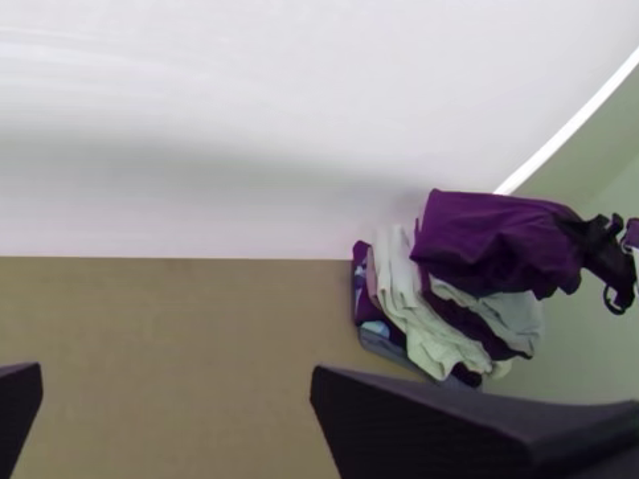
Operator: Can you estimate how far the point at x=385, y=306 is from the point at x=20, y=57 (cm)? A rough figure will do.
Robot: 59 cm
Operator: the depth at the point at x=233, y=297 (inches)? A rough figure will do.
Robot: 24 in
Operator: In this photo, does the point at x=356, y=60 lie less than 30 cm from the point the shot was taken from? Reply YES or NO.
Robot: NO
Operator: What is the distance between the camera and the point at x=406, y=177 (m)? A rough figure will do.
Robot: 0.82 m
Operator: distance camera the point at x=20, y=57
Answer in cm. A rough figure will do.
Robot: 32 cm
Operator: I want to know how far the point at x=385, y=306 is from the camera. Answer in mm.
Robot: 705 mm
